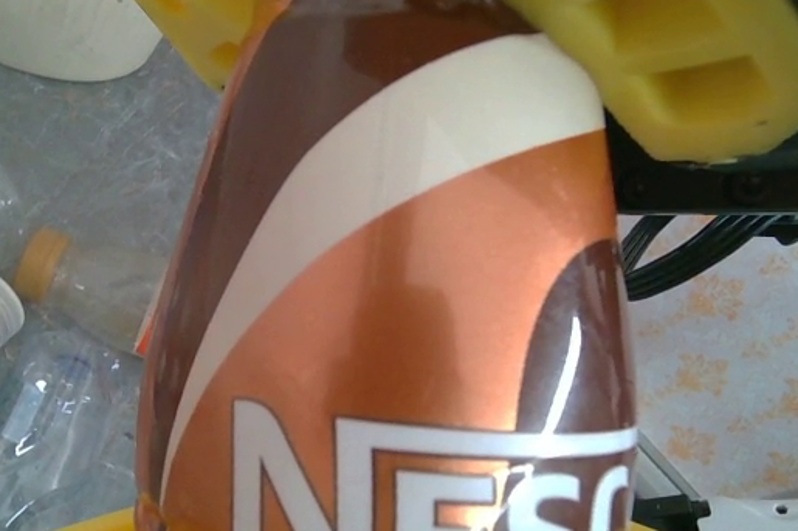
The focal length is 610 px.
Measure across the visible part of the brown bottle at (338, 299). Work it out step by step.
Actual size ≈ 4.6 cm
Endpoints: (163, 295), (621, 308)
Apparent size = √((621 − 163)² + (308 − 295)²) = 458 px
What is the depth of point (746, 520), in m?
0.336
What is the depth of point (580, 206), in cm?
5.6
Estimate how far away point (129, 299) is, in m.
0.383
